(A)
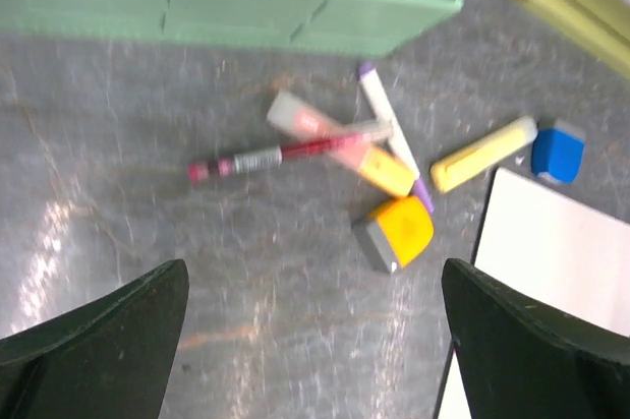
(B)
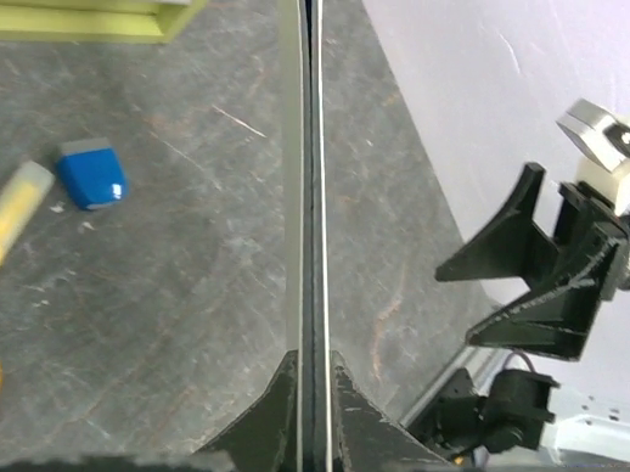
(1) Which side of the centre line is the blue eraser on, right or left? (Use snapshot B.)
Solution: left
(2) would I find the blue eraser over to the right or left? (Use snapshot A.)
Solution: right
